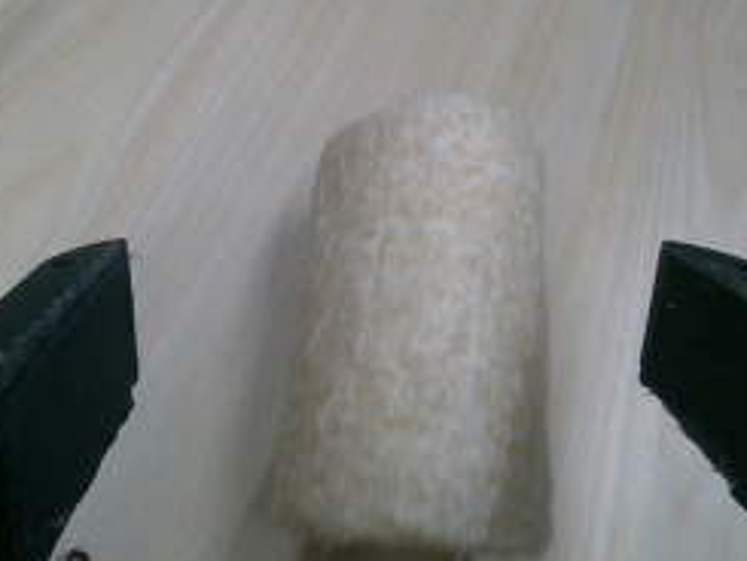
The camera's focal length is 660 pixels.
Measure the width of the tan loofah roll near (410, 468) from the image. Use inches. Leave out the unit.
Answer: 1.7
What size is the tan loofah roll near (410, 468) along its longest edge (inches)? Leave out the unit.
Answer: 3.1
